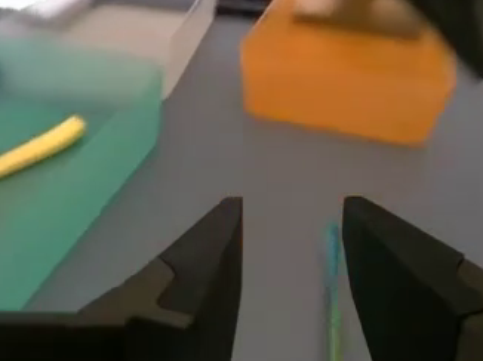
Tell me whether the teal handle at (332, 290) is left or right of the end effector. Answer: Right.
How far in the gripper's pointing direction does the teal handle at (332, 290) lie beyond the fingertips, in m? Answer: Roughly 0.150 m.
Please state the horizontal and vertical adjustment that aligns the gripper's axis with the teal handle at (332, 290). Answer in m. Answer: 0.042 m right, then 0.139 m down.
